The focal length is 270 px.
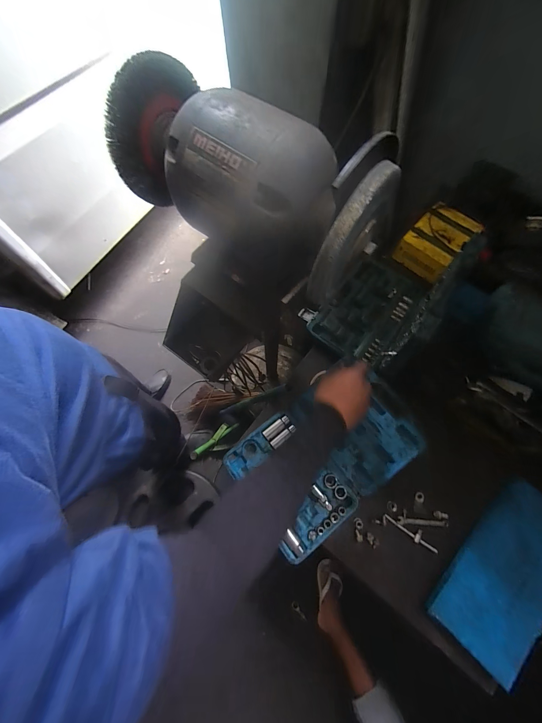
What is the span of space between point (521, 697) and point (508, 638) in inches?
46.59

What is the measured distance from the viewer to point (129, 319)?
5.197 ft

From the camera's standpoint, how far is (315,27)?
2.428 ft

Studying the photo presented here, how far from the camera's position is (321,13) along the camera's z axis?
0.703 metres

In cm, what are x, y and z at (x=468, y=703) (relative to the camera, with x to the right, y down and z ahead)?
(78.5, 136.2, 106.3)

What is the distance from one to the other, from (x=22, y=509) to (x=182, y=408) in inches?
49.36

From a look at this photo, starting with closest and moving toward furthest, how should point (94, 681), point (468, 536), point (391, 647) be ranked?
1. point (94, 681)
2. point (468, 536)
3. point (391, 647)

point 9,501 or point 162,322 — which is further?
point 162,322

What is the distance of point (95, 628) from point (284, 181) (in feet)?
1.125

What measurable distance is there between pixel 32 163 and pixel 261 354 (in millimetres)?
1081

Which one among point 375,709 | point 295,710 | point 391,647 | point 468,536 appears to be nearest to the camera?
point 468,536

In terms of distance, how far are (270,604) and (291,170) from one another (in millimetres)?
1578

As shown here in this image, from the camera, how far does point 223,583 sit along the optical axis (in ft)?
4.219

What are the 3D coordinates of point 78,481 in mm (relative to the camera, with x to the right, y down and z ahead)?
(-257, 161, 357)

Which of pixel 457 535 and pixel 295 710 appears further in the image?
pixel 295 710

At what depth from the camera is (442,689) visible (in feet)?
3.657

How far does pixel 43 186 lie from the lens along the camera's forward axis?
3.265 ft

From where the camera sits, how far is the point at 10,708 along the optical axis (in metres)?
0.112

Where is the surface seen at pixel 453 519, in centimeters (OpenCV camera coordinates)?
(36.9, 32.0, 54.0)

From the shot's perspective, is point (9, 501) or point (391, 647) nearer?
point (9, 501)

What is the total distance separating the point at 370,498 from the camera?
0.567 meters

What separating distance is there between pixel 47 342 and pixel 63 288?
110.7 cm

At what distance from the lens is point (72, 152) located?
103.0 centimetres
